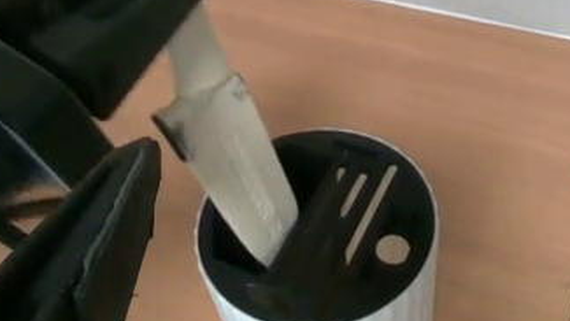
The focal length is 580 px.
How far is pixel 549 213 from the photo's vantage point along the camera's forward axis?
540mm

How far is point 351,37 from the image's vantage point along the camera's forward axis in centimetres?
76.8

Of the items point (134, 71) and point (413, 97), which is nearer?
point (134, 71)

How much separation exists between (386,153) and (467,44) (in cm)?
41.1

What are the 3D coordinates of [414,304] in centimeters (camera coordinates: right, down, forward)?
(8.1, 9.0, 35.1)

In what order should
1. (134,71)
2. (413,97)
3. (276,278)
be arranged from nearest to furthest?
(134,71), (276,278), (413,97)

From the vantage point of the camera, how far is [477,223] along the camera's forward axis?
1.790 ft

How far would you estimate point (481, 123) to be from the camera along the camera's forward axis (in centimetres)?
62.9

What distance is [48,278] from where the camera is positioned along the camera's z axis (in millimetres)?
90

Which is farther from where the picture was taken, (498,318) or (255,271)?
(498,318)

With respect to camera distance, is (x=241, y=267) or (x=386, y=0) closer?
(x=241, y=267)

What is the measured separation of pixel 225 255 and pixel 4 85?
0.208m

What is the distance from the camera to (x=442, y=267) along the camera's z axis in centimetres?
52.0

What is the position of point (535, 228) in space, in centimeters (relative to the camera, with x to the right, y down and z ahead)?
(24.2, 6.6, 53.1)

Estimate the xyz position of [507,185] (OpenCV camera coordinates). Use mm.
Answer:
(229, 25, 570)

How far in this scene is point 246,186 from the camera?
31.5cm

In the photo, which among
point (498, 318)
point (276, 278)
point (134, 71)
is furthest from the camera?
point (498, 318)

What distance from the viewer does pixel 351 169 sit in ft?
1.217

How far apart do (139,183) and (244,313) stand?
0.230 m

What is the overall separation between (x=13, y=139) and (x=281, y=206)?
182 millimetres

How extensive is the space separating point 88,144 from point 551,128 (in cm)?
55.0

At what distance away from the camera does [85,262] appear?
0.307 ft

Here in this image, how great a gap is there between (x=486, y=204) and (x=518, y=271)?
78mm
